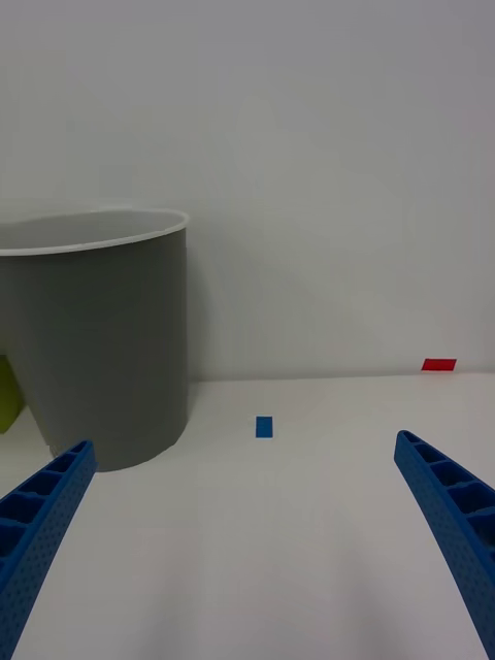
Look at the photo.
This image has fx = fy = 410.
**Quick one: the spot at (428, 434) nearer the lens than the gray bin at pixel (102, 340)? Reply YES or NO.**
NO

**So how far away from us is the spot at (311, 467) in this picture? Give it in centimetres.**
About 40.0 centimetres

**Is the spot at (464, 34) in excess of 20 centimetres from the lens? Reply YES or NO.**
YES

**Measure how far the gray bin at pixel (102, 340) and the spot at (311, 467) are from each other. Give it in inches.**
About 9.2 inches

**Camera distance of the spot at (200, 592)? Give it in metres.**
About 0.289 metres

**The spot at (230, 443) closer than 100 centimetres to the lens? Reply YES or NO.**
YES

